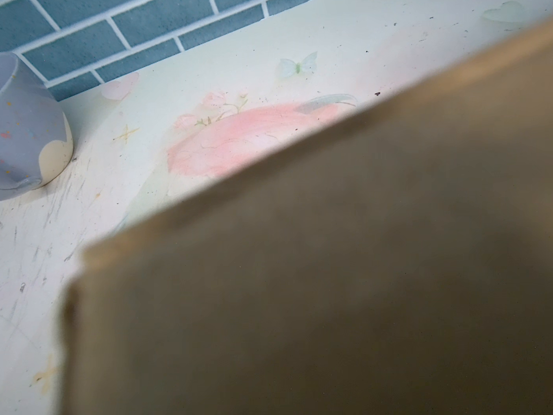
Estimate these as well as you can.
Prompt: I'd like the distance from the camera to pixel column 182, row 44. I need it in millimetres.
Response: 407 mm or so.

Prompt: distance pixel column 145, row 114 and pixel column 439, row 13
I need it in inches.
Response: Somewhere around 13.0 in.

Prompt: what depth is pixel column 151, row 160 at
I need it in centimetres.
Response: I'd say 27.9 cm.

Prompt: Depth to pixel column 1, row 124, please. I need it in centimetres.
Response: It's roughly 24.3 cm from the lens.

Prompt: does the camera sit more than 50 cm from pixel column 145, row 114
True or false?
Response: false

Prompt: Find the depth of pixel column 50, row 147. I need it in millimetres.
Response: Pixel column 50, row 147 sits about 281 mm away.

